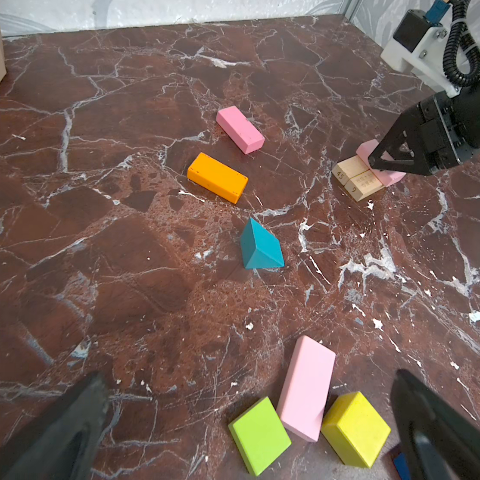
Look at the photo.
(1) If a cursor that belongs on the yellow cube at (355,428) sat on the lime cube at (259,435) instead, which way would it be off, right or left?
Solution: left
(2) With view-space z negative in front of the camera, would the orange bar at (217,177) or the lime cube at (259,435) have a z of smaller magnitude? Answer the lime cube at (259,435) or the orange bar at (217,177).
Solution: the lime cube
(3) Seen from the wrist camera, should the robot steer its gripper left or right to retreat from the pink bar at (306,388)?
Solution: left
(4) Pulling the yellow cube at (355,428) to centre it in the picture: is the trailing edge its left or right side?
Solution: right
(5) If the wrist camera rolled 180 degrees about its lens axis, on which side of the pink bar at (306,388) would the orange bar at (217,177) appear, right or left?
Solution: right
